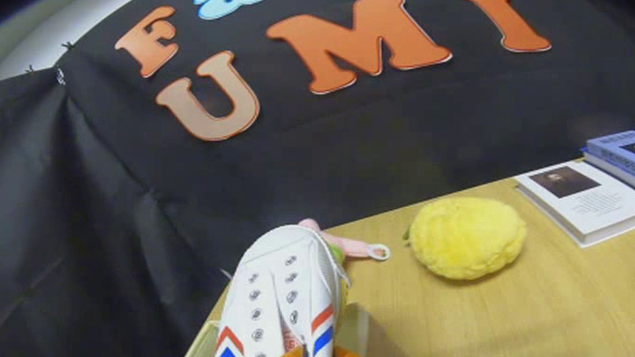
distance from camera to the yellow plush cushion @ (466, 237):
34 cm
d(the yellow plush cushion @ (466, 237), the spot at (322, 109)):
50 cm
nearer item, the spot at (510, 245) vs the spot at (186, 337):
the spot at (510, 245)
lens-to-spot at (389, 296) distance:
43 cm
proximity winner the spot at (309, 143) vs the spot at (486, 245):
the spot at (486, 245)
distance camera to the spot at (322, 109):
73 cm
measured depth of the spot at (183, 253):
101 cm
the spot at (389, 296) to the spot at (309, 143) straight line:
48 cm
